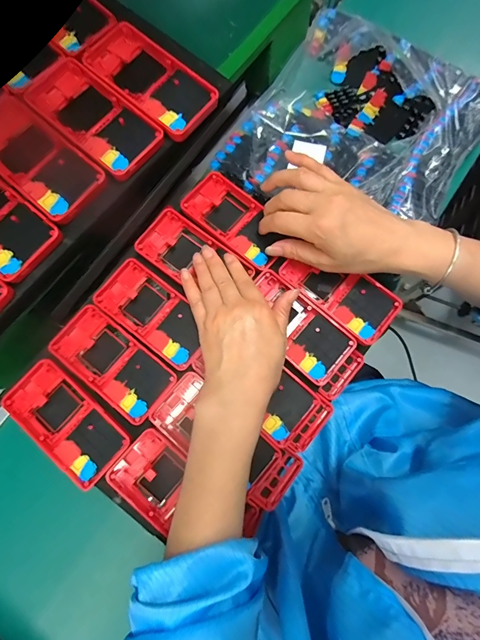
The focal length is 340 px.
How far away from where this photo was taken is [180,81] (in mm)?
327

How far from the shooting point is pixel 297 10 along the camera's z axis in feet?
1.418

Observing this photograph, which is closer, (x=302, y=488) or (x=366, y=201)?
(x=366, y=201)

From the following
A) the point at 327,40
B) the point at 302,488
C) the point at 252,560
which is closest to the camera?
the point at 252,560

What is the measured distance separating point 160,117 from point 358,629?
1.396 ft

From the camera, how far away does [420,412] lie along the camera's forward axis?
1.438ft

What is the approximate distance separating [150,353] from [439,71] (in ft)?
1.725

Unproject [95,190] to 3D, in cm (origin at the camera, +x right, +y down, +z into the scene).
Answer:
(-13.0, -11.6, 30.4)

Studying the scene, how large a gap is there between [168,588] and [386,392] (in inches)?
12.75

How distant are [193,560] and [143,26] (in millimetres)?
493

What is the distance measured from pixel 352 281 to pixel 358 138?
213 millimetres

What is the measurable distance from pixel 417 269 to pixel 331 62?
1.248 ft

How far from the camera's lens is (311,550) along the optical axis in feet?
1.116

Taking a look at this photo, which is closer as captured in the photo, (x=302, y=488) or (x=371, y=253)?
(x=371, y=253)

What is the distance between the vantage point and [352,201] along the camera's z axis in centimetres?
31.3

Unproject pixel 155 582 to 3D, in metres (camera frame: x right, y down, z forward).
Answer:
(-0.062, 0.193, 0.249)

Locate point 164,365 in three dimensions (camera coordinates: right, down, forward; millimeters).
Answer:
(-75, 45, 338)

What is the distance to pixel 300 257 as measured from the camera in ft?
1.128

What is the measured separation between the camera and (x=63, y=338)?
13.78 inches

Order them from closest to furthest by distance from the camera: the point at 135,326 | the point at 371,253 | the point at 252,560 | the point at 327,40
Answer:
the point at 252,560, the point at 371,253, the point at 135,326, the point at 327,40

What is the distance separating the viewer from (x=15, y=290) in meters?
0.290

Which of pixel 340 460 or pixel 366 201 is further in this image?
pixel 340 460

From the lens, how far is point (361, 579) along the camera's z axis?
0.230 meters
